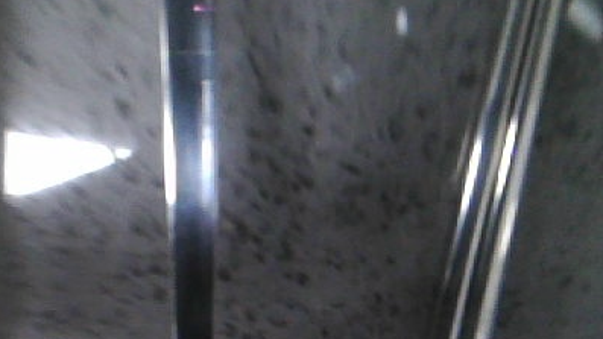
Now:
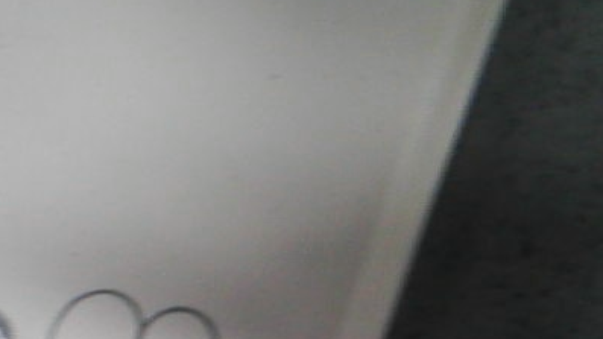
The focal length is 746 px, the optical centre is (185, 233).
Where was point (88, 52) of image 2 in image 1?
out of view
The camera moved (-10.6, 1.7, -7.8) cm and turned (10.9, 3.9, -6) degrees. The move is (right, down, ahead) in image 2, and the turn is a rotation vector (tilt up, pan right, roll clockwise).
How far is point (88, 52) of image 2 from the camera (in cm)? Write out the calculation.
Same point in image 1: out of view, so can't triangulate
Depth ≈ 20.3 cm
